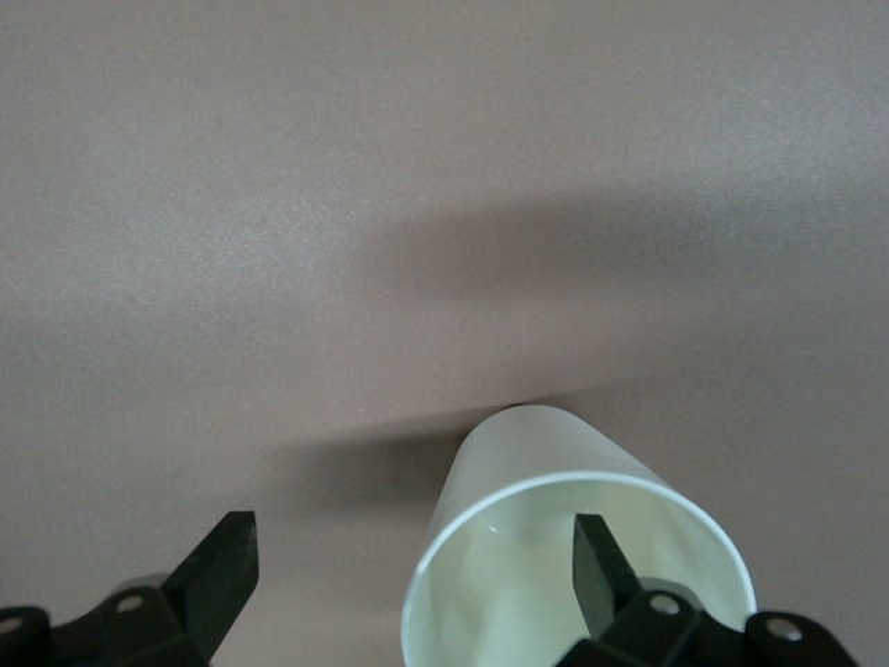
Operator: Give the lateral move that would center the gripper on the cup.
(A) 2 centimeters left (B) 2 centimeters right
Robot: (B)
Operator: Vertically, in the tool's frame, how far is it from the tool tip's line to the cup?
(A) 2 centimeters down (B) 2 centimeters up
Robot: (A)
